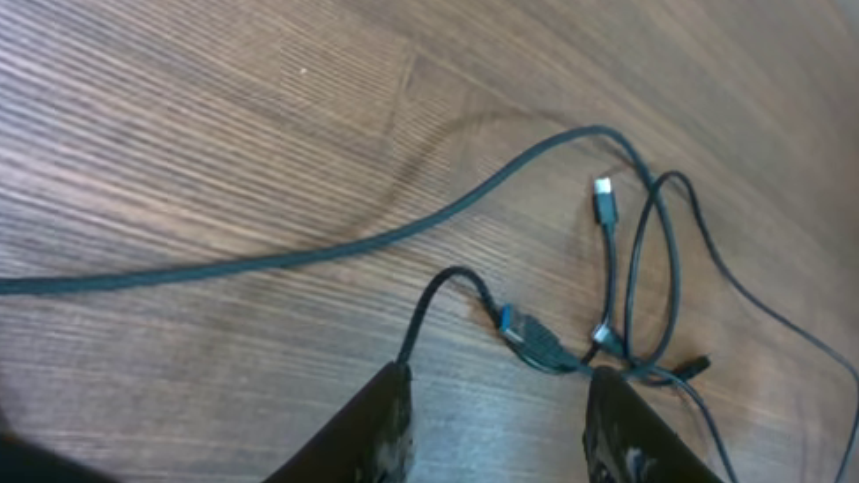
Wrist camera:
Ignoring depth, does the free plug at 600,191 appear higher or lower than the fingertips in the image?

higher

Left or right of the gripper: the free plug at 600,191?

right

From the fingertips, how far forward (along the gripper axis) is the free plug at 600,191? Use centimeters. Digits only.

19.0

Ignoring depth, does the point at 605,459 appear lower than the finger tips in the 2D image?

yes

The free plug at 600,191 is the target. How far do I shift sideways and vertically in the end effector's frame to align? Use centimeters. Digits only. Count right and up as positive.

[4.7, -5.5]

